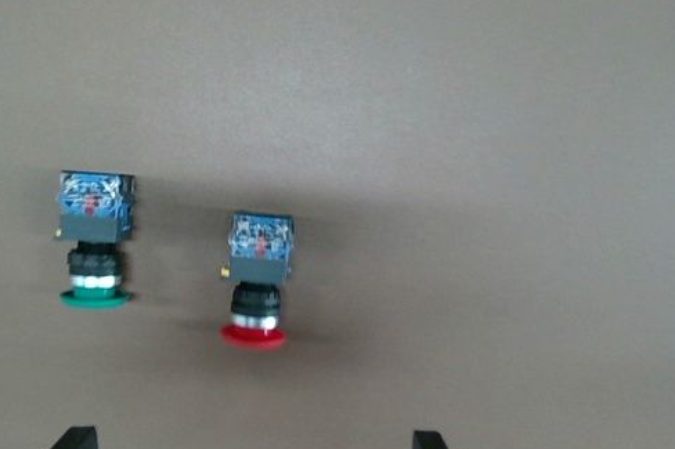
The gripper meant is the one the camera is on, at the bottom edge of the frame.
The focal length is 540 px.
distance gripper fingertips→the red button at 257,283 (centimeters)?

Estimated at 15.8 centimeters.

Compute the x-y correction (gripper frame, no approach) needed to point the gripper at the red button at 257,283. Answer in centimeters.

Move 1.0 centimeters left and 2.2 centimeters up.

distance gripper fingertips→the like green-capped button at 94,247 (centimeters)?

Estimated at 18.7 centimeters.

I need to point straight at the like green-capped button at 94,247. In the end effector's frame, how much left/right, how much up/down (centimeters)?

Move 10.3 centimeters left and 4.4 centimeters up.

